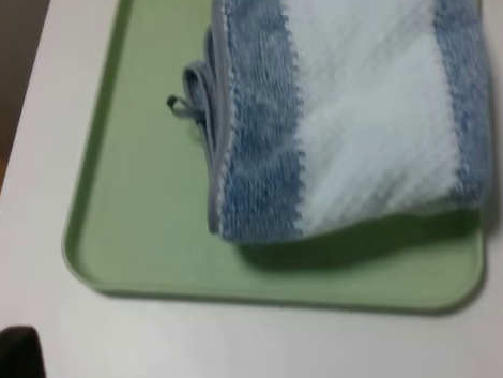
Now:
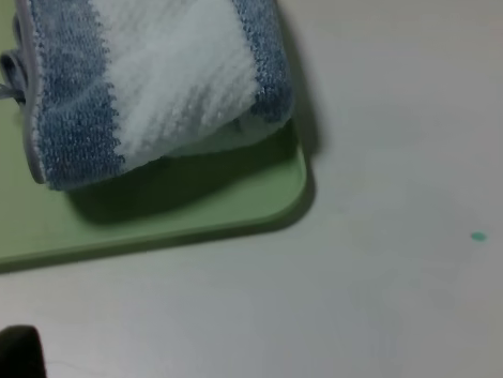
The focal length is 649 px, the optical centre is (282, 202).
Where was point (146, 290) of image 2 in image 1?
[299, 355]
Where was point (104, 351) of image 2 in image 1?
out of view
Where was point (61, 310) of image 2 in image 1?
[216, 357]
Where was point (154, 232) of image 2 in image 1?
[313, 294]
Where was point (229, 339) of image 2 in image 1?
out of view
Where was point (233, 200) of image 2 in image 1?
[399, 274]
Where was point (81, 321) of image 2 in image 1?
[234, 374]
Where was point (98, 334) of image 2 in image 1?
out of view
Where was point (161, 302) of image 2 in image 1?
[312, 372]
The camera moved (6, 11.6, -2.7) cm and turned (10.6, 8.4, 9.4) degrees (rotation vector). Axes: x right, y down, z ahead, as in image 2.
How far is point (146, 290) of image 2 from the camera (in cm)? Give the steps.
Match in image 1: (299, 355)
Lens distortion: small
With the camera's turn undone = (299, 355) rotated by (-10.6, -8.4, -9.4) degrees = (239, 493)
Parallax in y = 493 - 290 = 203 px
Pixels from centre = 493 - 202 = 291 px
Depth = (focal length × move down - pixels from centre × move ahead) / parallax = (649 × 11.6 - 291 × (-2.7)) / 203 = (7528.4 - (-785.7)) / 203 = 8314.1 / 203 = 41.0 cm
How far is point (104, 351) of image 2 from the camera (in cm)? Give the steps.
Match in image 1: out of view, so can't triangulate
Depth ≈ 39.1 cm
